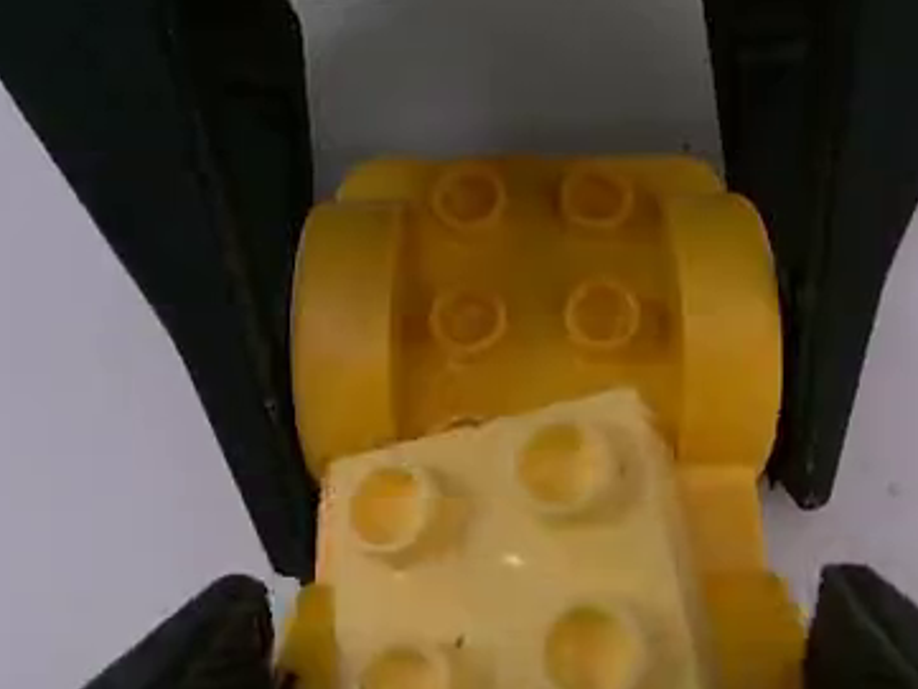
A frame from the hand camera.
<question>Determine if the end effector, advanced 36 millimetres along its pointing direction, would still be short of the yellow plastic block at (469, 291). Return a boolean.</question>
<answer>False</answer>
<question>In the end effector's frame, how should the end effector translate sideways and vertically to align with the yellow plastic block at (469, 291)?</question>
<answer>Left by 8 millimetres, up by 24 millimetres</answer>
